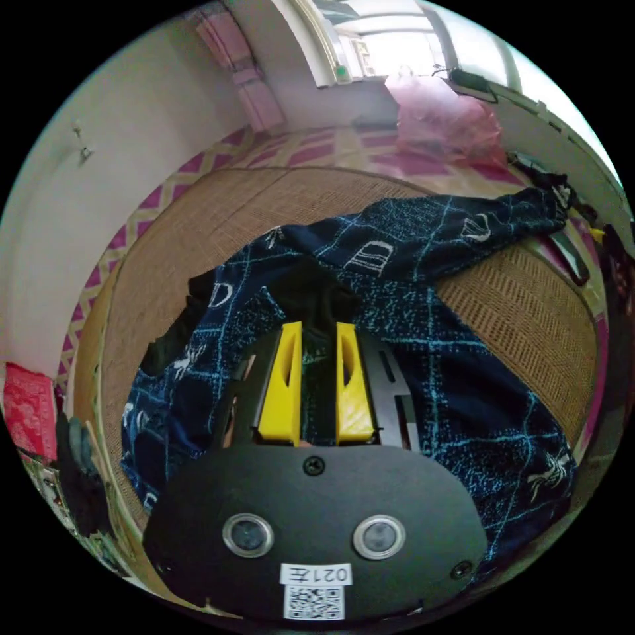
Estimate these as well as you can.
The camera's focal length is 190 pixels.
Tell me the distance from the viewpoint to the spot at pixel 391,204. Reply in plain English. Approximately 26.9 cm.
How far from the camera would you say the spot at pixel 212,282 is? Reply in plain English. Maybe 29.5 cm.
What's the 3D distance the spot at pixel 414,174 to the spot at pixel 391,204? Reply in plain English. ~22.1 cm
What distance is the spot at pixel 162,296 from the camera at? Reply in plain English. Estimated at 42.1 cm.
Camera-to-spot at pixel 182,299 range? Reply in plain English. The depth is 37.5 cm.
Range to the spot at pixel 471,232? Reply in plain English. Roughly 19.8 cm from the viewpoint.
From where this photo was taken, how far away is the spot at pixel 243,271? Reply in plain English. 28.6 cm.
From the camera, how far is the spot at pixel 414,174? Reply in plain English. Its depth is about 34.7 cm.
